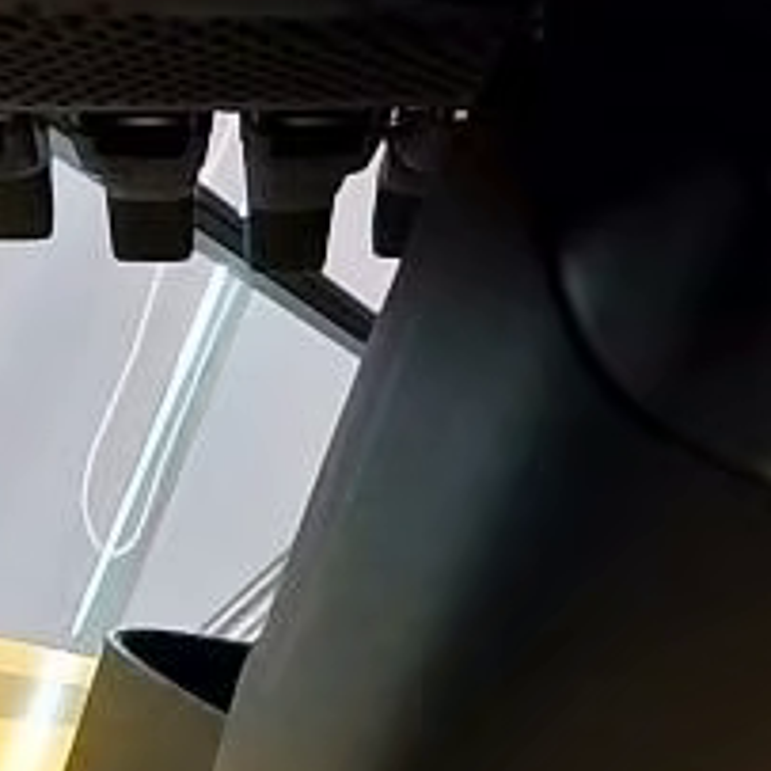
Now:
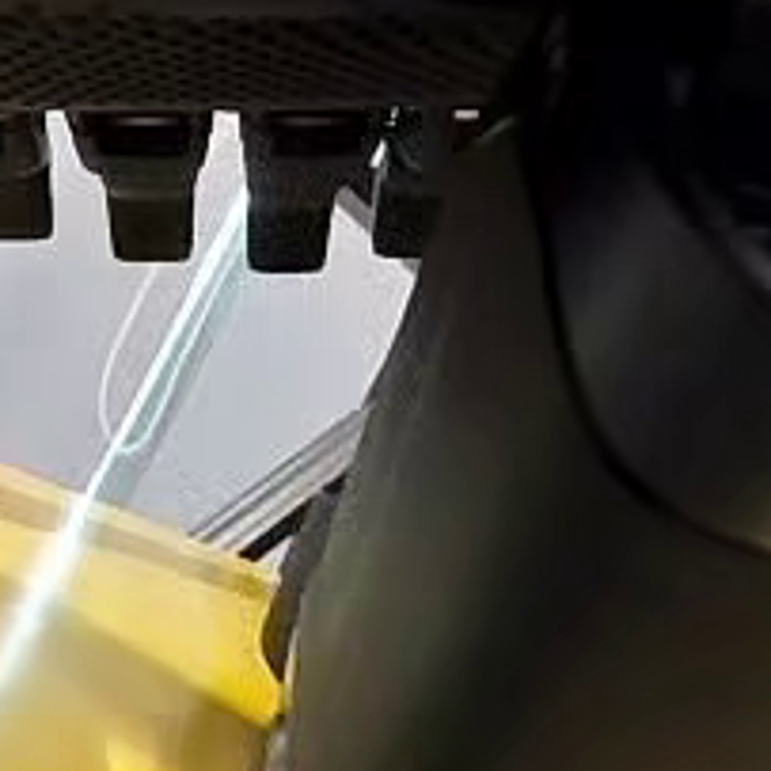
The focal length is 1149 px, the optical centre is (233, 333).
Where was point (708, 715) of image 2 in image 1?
on the gripper
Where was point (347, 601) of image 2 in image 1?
on the gripper
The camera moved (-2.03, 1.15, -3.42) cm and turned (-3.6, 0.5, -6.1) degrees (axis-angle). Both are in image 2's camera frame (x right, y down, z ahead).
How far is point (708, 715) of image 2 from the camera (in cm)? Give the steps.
In image 1: it moves with the camera, so can't triangulate
Depth by eye ≈ 6.0 cm
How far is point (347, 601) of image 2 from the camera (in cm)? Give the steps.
In image 1: it moves with the camera, so can't triangulate
Depth by eye ≈ 8.0 cm
